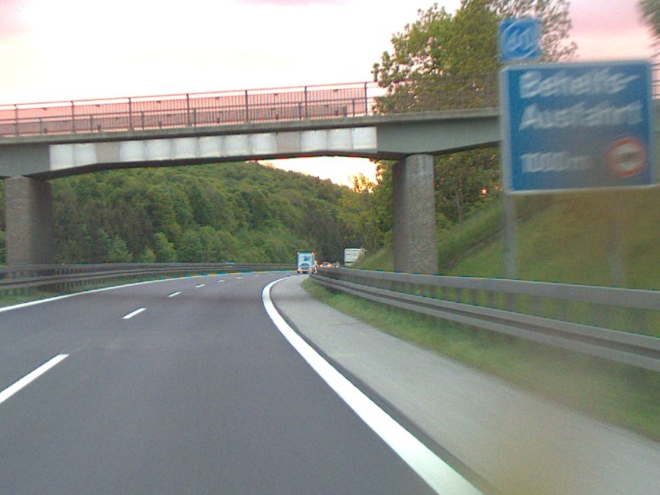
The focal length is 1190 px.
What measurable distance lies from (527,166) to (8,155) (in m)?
30.5

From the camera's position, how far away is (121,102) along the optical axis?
45.2m

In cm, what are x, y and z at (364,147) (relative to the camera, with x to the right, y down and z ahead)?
(131, -359, 4534)

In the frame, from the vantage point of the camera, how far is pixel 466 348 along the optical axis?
62.0 feet

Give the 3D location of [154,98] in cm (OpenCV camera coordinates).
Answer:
(-672, -545, 4524)

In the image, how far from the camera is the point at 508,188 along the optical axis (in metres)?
19.5

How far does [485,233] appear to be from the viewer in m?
51.6

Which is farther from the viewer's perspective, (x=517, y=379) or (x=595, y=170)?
(x=595, y=170)

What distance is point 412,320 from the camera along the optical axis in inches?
1048

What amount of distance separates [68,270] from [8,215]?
310 inches

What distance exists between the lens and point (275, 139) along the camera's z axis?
149 ft

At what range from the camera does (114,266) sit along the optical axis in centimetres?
6777

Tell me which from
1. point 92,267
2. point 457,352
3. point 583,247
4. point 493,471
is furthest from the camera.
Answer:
point 92,267

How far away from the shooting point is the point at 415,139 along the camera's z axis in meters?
45.3

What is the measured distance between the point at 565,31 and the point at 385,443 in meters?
56.8

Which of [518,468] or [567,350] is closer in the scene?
[518,468]

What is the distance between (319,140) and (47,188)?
40.2 ft

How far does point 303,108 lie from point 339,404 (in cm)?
3293

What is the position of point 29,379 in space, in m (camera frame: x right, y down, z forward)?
(-3.76, 1.58, 14.62)

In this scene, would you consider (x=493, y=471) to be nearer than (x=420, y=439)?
Yes

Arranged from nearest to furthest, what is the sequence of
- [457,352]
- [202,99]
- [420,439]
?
[420,439]
[457,352]
[202,99]

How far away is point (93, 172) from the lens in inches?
1967

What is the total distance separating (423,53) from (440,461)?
68670 mm
